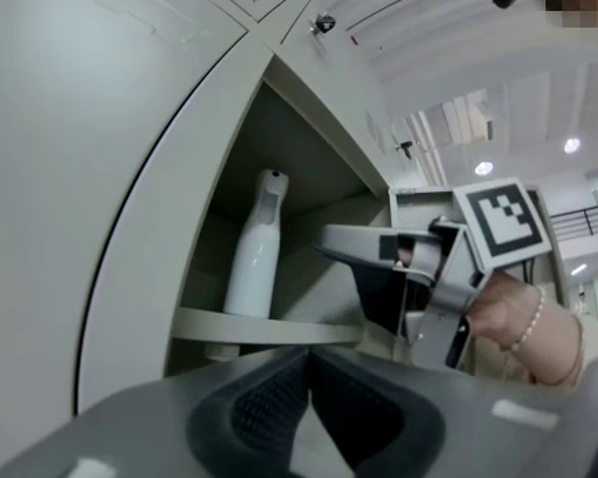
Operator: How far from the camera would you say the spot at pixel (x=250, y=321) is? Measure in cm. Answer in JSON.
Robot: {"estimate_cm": 14.9}
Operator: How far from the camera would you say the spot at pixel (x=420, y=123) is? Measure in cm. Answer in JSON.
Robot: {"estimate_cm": 339.5}
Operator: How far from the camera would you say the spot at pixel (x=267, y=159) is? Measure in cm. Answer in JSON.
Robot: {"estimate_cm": 30.5}
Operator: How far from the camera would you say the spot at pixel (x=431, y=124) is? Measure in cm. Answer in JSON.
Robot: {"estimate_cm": 352.2}
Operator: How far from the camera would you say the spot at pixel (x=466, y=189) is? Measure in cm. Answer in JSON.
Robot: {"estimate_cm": 12.9}
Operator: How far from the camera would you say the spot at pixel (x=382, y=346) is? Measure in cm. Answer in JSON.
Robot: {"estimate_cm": 24.8}
